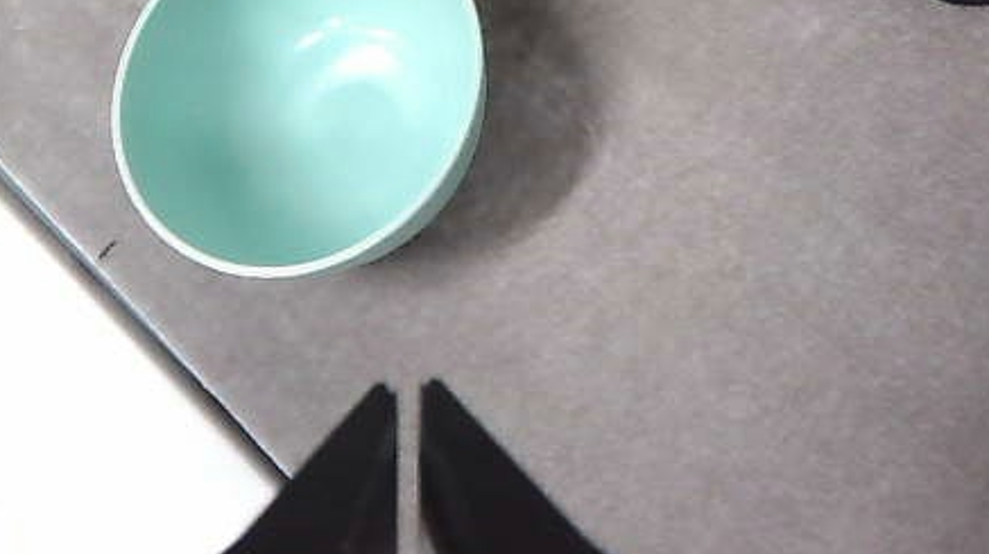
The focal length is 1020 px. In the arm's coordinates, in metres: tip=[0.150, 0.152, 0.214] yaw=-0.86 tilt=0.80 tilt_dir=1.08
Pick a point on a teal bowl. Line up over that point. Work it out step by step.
Teal bowl: at (299, 91)
Where the gripper would land: (631, 500)
Gap right in the picture ~ -0.104 m
Gap up in the picture ~ 0.136 m
Picture right, in the arm's axes = (cos(yaw), sin(yaw)) = (cos(-0.86), sin(-0.86)) = (0.652, -0.758)
Picture up, in the arm's axes = (-sin(yaw), cos(yaw)) = (0.758, 0.652)
Move = gap right * picture right + gap up * picture up = -0.104 * (0.652, -0.758) + 0.136 * (0.758, 0.652) = (0.035, 0.168) m
New position = tip + move = (0.150, 0.152) + (0.035, 0.168) = (0.185, 0.320) m
Distance to move = sqrt(0.035**2 + 0.168**2) = 0.172 m
Lined up to begin with (within 0.02 m)? 0.172 >= 0.02, so no
